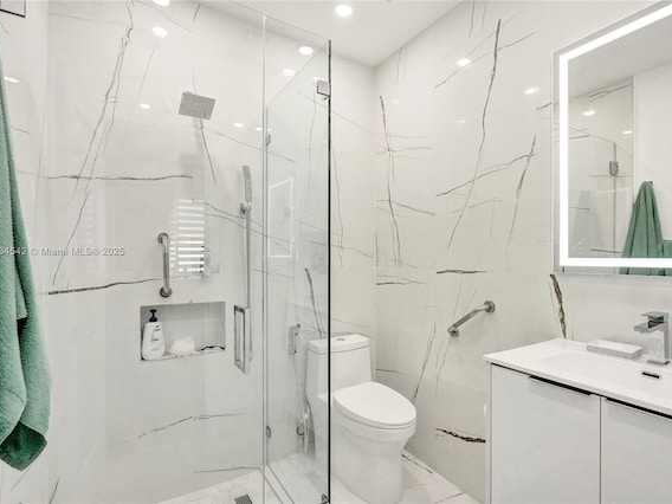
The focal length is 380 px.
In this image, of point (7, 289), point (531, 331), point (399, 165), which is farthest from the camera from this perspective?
point (399, 165)

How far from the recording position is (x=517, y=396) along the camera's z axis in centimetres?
119

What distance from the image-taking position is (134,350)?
1.82 meters

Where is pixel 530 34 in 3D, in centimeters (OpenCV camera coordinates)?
(87, -97, 166)

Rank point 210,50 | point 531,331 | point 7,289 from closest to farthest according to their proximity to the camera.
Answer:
1. point 7,289
2. point 531,331
3. point 210,50

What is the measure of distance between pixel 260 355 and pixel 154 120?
123cm

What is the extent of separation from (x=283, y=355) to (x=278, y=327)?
0.44ft

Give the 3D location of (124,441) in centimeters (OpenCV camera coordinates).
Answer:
(-97, 87, 179)

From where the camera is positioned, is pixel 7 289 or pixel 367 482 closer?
pixel 7 289

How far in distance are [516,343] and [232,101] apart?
1817 millimetres

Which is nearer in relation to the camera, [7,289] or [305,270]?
[7,289]

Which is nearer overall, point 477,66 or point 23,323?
point 23,323

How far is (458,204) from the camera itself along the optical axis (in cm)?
203

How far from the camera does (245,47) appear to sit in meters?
1.90

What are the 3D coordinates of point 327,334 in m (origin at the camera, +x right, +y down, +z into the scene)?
(-0.04, 0.35, 1.61)

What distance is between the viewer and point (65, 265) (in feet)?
5.47

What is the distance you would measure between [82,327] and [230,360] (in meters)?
0.67

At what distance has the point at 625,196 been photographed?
136 centimetres

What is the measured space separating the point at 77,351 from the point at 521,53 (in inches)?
93.5

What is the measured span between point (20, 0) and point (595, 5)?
1937 millimetres

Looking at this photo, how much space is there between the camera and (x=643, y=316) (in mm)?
1270

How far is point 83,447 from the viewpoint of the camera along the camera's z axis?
5.61 ft

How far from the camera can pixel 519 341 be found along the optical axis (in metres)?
1.69
